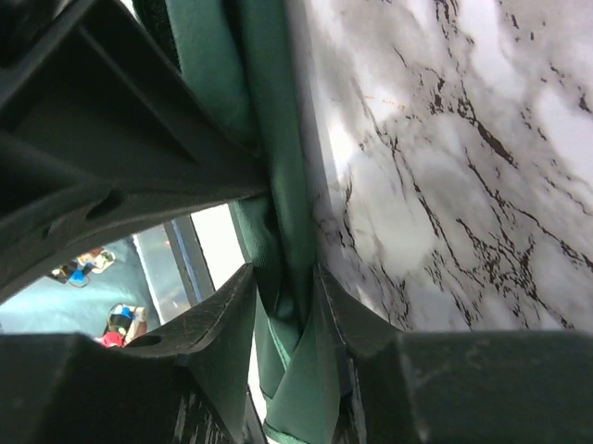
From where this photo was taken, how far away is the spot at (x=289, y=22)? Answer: around 138mm
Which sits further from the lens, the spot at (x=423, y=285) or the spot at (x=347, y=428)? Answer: the spot at (x=423, y=285)
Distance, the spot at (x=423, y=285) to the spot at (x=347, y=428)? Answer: around 65mm
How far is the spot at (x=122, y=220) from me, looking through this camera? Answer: around 91mm
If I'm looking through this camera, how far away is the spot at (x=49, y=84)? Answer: around 84mm
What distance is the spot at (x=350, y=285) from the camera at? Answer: around 153mm
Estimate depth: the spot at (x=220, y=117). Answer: around 136mm
